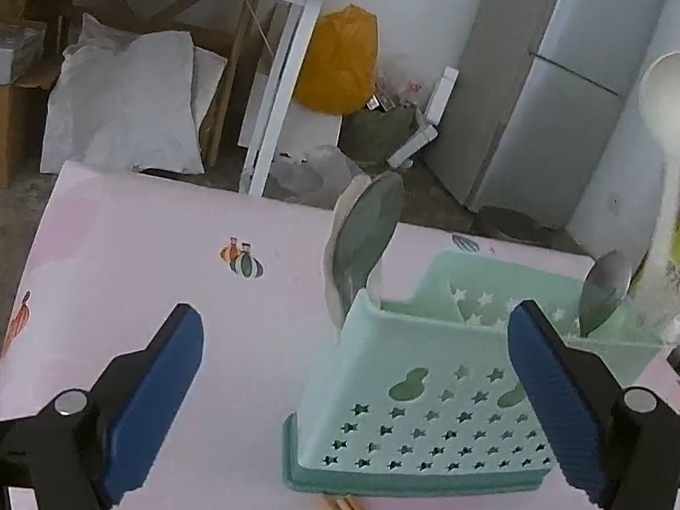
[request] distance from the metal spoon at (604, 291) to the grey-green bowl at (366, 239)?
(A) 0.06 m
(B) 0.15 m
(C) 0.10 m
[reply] B
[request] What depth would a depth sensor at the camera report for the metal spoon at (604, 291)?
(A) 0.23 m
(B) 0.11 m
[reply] A
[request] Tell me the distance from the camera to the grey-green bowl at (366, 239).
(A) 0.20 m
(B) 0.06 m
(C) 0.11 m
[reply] A
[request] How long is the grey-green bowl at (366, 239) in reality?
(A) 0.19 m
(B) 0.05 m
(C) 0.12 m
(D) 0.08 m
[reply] B
